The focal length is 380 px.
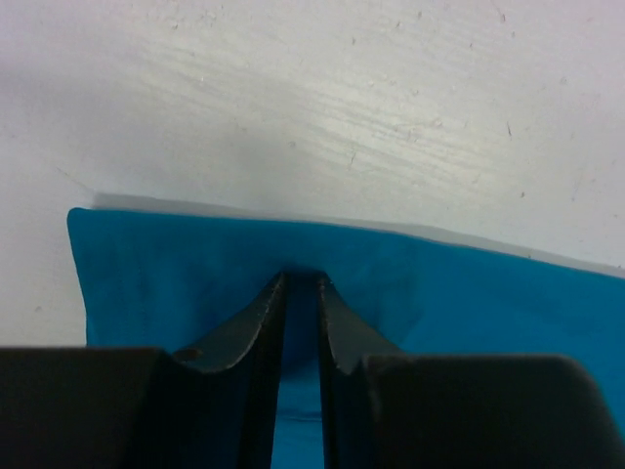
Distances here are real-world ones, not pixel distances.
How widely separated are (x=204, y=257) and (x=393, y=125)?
0.09 meters

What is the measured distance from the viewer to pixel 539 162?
153mm

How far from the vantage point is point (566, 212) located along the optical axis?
0.524 ft

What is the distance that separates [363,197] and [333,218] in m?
0.01

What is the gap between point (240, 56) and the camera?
0.13 meters

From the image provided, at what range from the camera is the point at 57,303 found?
0.14 metres

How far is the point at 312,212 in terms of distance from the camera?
148 mm

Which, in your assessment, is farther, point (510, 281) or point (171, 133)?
point (510, 281)

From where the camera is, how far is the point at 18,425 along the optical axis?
0.03 m

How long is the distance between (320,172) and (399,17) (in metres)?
0.06

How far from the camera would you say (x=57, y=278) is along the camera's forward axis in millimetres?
143

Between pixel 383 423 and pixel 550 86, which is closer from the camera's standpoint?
pixel 383 423

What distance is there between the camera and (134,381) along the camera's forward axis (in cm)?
3.2

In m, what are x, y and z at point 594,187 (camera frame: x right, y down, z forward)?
(0.116, -0.021, 0.158)

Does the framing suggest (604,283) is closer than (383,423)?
No

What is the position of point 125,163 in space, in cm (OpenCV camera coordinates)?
(-6.9, -2.6, 13.5)

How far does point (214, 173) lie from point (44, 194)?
61 millimetres
